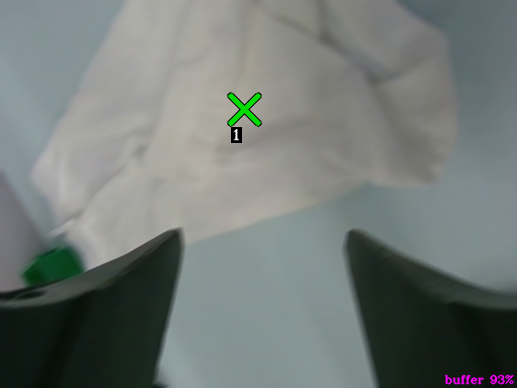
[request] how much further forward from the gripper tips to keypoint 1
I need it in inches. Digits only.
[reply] 5.2
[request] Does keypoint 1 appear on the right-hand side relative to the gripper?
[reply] no
